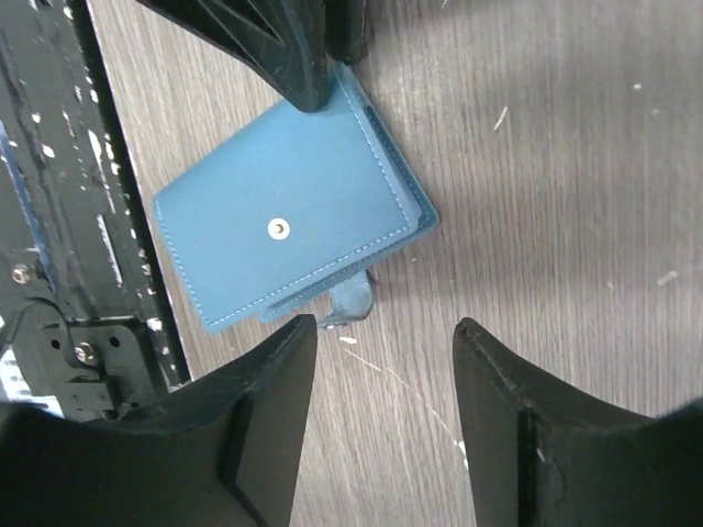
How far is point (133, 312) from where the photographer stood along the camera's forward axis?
26.8cm

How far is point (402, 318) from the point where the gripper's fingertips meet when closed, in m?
0.078

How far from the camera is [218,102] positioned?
21.9 cm

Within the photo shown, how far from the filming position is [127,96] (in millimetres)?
231

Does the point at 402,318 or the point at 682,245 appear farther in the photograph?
the point at 402,318

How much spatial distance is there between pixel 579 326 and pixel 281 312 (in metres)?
0.133

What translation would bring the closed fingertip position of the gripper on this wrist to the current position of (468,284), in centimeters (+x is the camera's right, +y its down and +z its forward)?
(4.3, -1.0, 6.1)

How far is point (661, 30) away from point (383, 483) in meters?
0.245

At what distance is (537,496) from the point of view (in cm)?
6.4

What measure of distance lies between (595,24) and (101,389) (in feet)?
0.996

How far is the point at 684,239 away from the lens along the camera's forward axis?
179 mm

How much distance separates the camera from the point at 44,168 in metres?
0.256

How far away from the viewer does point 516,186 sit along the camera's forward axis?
192mm

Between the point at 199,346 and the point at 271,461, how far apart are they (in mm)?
178

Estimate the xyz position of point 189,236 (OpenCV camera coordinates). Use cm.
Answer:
(-6.8, -1.1, 20.7)

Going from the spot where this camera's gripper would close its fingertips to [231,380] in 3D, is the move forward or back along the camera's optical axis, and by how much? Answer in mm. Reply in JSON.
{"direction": "back", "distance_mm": 55}

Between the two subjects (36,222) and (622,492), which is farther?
(36,222)

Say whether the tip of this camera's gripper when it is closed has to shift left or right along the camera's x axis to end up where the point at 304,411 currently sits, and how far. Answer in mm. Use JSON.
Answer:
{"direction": "left", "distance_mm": 23}

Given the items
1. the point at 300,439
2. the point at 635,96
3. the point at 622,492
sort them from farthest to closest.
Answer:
the point at 635,96
the point at 300,439
the point at 622,492

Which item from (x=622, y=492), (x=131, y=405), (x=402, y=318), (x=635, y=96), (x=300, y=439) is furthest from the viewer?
(x=131, y=405)

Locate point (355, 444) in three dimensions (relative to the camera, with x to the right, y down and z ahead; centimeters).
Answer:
(0.3, 9.7, 25.5)

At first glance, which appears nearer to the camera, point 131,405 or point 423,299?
point 423,299

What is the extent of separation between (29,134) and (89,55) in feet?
0.179

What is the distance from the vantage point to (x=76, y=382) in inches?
11.25

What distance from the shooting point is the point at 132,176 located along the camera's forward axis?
9.68 inches

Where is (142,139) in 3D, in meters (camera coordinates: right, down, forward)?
(-0.099, -0.059, 0.236)
